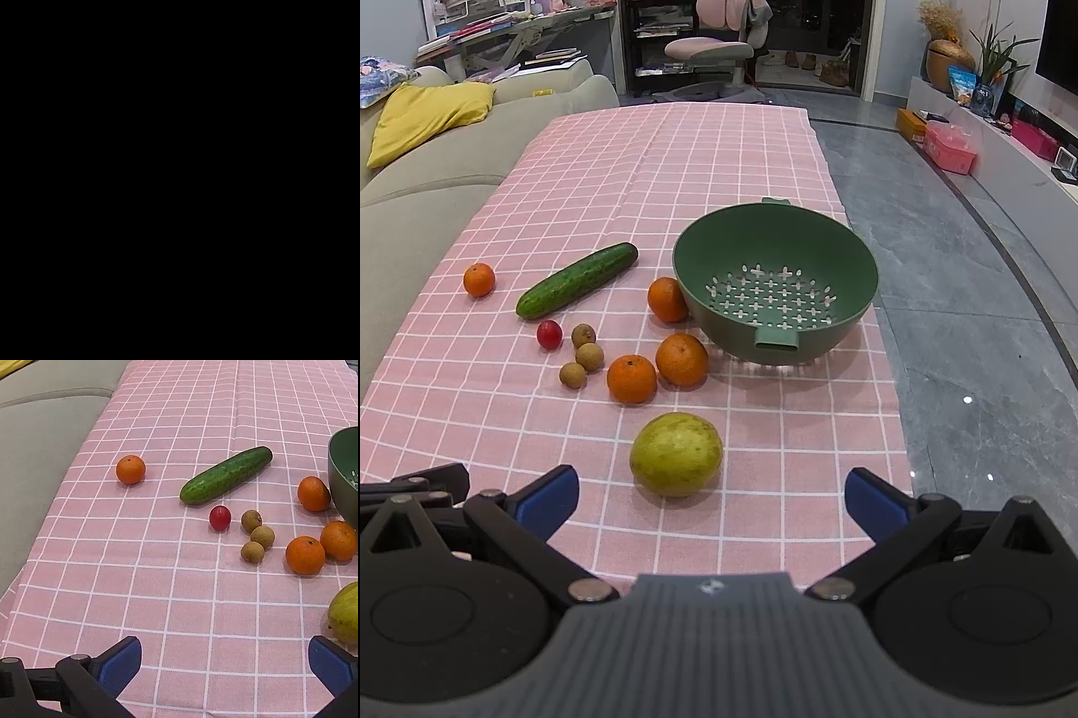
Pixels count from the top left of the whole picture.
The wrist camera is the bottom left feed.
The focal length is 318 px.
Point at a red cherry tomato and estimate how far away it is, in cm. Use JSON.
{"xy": [220, 518], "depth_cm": 38.4}
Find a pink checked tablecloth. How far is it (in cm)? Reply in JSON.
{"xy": [205, 409], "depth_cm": 58.7}
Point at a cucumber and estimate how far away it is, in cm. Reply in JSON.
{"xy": [226, 475], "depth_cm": 41.7}
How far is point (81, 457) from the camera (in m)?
0.502
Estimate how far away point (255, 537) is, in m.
0.371
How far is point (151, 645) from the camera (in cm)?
31.5
